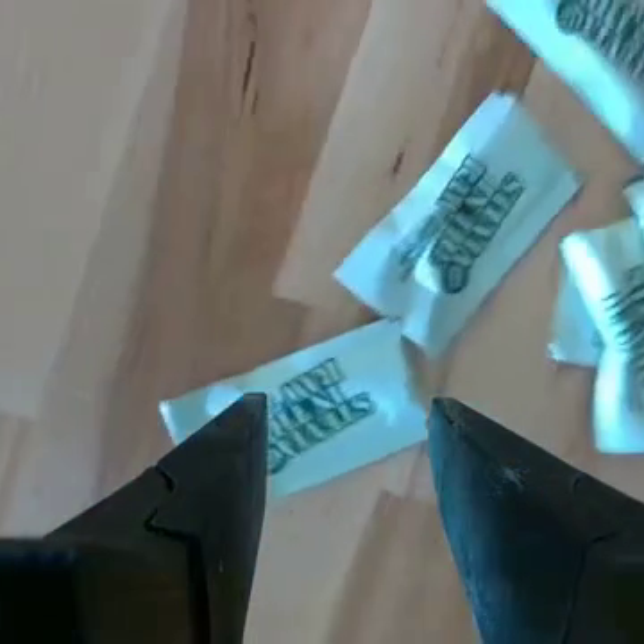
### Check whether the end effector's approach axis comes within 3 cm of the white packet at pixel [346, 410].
Yes.

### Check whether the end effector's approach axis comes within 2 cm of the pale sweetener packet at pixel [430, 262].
No.

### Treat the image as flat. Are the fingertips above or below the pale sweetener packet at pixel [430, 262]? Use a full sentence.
In the image, the fingertips are below the pale sweetener packet at pixel [430, 262].

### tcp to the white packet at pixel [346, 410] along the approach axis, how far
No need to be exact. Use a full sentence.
For the fingertips to be even with the white packet at pixel [346, 410], the arm must advance 4 cm.

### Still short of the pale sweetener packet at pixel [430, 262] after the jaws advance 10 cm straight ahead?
No.

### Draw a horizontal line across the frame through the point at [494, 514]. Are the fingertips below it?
No.

